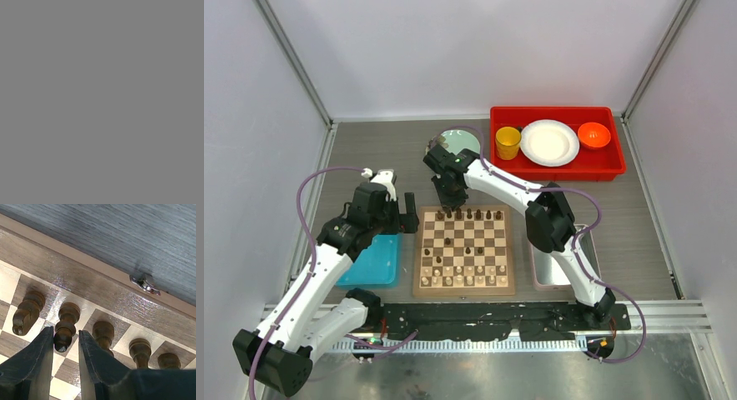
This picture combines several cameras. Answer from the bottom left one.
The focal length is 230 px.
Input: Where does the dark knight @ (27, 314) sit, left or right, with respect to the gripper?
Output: Left, no doubt.
